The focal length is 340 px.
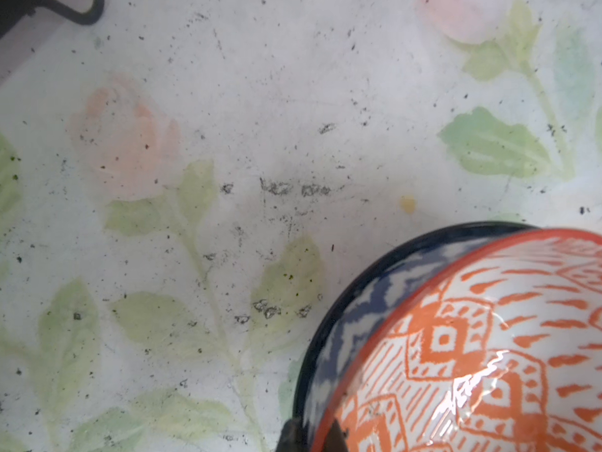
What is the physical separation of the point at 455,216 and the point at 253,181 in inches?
3.75

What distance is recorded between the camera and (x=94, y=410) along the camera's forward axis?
15.7 cm

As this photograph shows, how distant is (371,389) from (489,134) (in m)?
0.119

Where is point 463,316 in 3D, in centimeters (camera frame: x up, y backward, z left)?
(-3.2, -12.6, -6.2)

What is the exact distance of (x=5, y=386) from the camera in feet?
0.511

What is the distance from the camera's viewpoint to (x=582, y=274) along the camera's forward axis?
108 millimetres

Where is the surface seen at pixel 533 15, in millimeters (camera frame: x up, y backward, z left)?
(89, -158, -106)

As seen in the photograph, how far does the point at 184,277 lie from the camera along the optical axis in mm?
157

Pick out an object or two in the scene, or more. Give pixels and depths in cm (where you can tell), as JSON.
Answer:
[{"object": "blue-white bowl", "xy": [343, 310]}, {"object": "orange-white bowl", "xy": [496, 400], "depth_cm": 13.0}]

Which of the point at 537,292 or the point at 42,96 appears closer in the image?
the point at 537,292

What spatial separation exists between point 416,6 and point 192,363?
0.597ft

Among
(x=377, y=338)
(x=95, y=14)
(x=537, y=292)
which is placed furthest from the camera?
(x=95, y=14)

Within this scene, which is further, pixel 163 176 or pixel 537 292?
pixel 163 176

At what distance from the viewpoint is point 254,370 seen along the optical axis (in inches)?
6.22

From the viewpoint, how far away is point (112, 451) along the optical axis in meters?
0.157

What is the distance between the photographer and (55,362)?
156mm

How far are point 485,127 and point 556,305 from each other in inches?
3.18

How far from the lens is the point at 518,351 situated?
12.6 cm
